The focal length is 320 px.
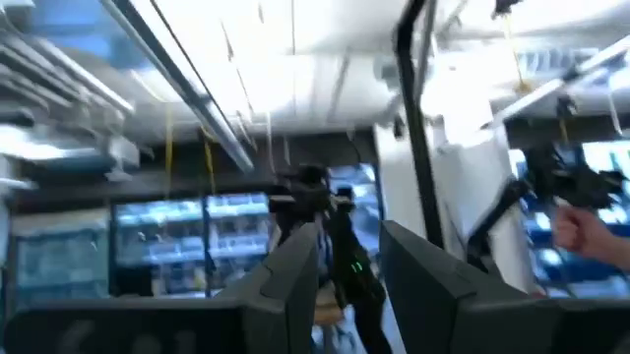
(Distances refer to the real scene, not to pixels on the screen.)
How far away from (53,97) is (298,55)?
2394 millimetres

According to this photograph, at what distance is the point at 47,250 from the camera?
4.094 metres

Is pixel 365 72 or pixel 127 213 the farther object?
pixel 127 213

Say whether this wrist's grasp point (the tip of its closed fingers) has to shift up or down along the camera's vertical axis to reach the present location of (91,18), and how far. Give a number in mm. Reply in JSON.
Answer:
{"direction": "up", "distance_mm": 1061}

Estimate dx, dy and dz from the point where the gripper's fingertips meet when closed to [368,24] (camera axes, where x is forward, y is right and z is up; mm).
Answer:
(2677, 436, 1393)

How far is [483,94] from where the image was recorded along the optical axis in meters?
3.961

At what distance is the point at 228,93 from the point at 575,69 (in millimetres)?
3852

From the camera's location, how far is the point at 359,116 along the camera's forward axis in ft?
14.681

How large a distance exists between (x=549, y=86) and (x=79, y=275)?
6262 millimetres

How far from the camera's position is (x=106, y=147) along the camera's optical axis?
3.989m

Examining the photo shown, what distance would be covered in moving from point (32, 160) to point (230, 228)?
266.2 centimetres

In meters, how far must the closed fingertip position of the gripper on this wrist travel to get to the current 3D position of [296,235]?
0.023

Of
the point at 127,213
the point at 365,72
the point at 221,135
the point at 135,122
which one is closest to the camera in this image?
the point at 221,135

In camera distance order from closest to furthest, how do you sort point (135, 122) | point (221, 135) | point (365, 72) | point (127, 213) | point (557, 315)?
point (557, 315), point (221, 135), point (365, 72), point (135, 122), point (127, 213)

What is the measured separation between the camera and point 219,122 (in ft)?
9.436

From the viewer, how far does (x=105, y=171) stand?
4.377 metres

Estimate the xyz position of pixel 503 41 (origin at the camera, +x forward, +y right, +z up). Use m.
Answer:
(3.157, 1.858, 1.387)

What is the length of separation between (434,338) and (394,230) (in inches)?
1.35

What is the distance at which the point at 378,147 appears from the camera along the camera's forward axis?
186.13 inches

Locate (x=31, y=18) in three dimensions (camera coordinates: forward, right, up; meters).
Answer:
(2.001, -1.814, 1.027)

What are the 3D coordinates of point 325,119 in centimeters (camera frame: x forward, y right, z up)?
(441.9, 10.4, 84.2)

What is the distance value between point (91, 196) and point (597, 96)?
6.732 m

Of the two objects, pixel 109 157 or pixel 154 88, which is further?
pixel 109 157

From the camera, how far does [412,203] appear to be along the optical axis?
14.967 ft

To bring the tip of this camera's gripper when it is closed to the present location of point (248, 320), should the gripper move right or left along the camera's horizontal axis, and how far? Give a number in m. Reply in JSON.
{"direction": "left", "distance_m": 0.018}

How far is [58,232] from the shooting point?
163.52 inches

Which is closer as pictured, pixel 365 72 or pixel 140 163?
pixel 365 72
